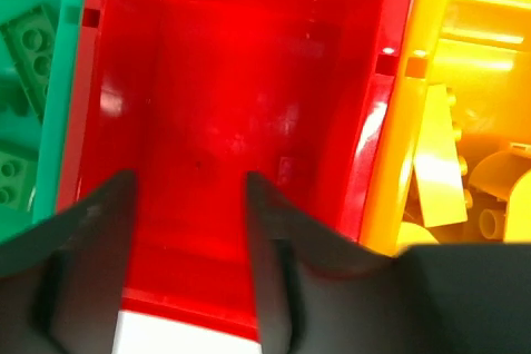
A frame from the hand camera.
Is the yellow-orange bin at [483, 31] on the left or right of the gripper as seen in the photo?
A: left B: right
B: right
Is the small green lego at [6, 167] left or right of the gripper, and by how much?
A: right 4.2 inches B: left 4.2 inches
B: left 4.2 inches
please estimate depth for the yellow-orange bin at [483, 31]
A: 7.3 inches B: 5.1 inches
A: 7.3 inches
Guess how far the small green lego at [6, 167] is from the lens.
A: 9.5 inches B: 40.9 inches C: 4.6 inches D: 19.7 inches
A: 9.5 inches
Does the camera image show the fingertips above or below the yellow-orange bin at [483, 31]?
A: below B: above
A: below
